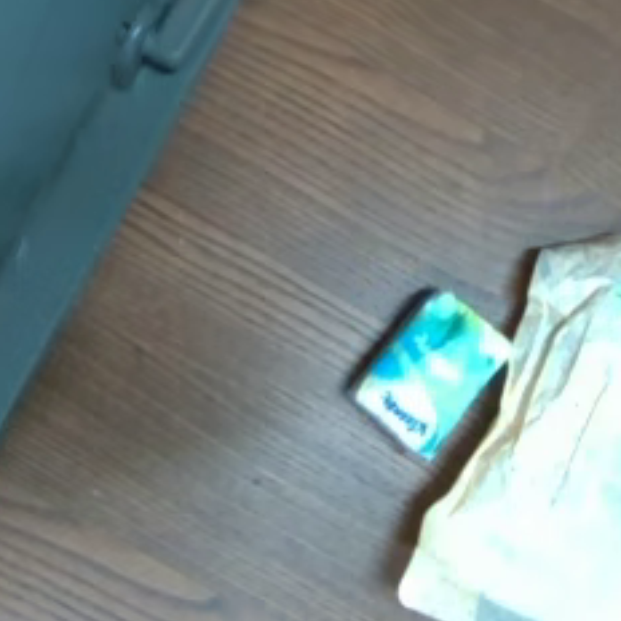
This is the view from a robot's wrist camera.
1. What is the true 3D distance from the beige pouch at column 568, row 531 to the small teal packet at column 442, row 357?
0.108 m
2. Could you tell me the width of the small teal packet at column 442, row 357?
0.050 m
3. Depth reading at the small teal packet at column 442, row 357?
0.440 m
